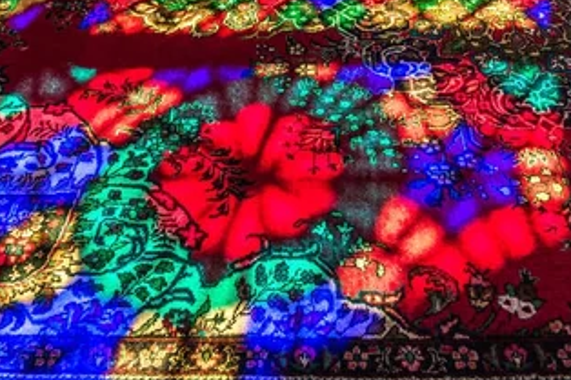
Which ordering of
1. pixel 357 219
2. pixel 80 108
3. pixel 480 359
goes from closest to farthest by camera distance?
pixel 480 359 < pixel 357 219 < pixel 80 108

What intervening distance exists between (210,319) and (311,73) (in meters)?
0.90

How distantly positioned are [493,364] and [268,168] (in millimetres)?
808

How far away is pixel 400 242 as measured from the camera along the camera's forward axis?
1.68m

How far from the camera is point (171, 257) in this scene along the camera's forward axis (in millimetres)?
1718

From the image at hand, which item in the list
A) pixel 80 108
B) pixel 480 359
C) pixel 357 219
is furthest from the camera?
pixel 80 108

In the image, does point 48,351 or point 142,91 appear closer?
point 48,351

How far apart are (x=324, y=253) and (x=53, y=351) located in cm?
68

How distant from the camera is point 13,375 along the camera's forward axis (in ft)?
5.10

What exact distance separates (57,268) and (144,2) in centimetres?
115

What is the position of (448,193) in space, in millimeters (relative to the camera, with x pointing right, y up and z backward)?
(452, -9, -1756)

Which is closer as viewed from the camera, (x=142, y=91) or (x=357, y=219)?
(x=357, y=219)

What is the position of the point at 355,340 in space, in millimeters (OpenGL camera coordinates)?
(165, -347, -1523)

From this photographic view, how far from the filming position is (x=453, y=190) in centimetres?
176

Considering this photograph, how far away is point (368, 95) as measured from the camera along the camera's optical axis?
2019mm

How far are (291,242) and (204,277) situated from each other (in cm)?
24

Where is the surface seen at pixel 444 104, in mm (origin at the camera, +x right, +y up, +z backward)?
(498, 267, -1957)

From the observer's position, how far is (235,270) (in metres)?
1.67

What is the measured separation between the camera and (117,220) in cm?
181

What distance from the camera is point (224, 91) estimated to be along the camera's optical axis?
210cm

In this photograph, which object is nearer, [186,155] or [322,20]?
[186,155]

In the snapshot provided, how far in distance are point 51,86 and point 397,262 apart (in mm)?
1300

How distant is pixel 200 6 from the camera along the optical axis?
2390mm
